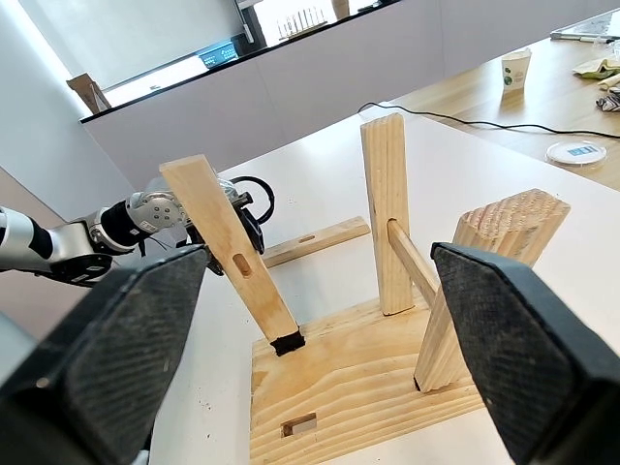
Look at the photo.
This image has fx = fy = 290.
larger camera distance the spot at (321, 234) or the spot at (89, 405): the spot at (321, 234)
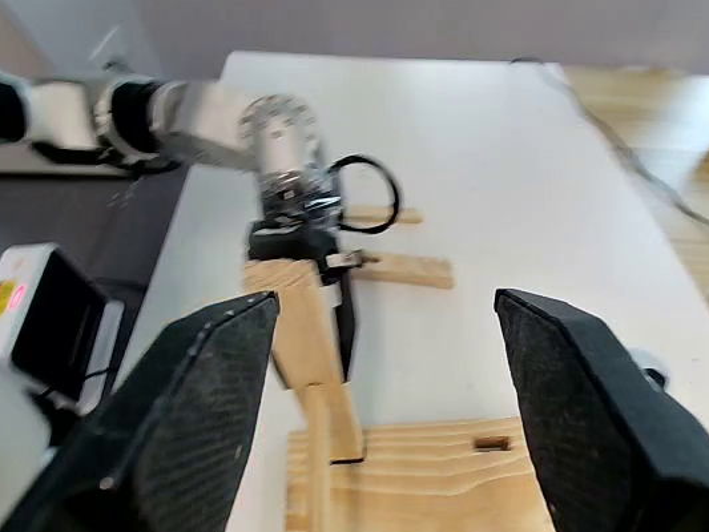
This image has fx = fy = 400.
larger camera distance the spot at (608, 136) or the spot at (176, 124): the spot at (608, 136)
